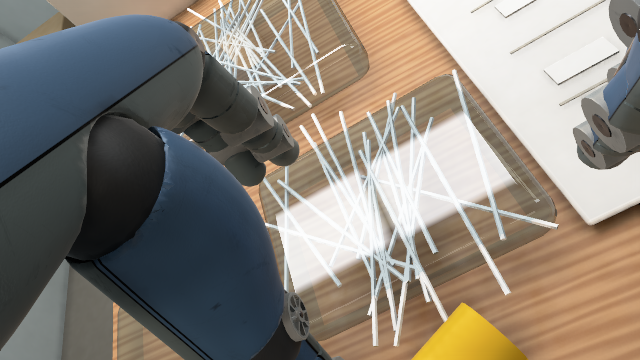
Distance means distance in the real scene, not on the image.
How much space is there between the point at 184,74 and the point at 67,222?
0.267 feet

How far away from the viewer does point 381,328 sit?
24.15 inches

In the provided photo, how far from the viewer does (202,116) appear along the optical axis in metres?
0.223

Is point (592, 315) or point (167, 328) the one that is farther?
point (592, 315)

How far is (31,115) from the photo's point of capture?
0.297 feet

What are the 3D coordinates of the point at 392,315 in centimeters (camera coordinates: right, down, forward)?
(8.9, 16.7, 55.2)

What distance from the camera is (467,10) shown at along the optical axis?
80.1 cm

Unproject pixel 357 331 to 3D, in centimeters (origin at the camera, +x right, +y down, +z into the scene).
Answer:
(5.2, 21.2, 62.7)

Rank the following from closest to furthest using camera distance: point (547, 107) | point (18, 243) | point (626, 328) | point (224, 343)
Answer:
point (18, 243) → point (224, 343) → point (626, 328) → point (547, 107)

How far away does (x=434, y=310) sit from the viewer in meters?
0.593

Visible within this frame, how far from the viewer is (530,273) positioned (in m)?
0.563

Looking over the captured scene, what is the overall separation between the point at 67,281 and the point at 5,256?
2456 mm

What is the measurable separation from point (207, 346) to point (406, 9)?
893 mm

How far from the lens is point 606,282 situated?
52.1 centimetres

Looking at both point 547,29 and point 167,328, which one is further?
point 547,29

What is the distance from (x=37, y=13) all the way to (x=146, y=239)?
3.149 m

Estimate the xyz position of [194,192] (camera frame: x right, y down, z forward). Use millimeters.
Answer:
(-33, 3, 117)

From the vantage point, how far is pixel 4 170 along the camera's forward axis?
80 millimetres

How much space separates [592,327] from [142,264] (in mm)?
548

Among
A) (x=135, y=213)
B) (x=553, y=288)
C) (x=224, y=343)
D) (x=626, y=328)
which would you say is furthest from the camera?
(x=553, y=288)

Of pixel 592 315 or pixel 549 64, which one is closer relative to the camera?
pixel 592 315

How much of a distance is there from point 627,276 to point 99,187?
58.7 centimetres

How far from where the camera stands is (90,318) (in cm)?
198.6
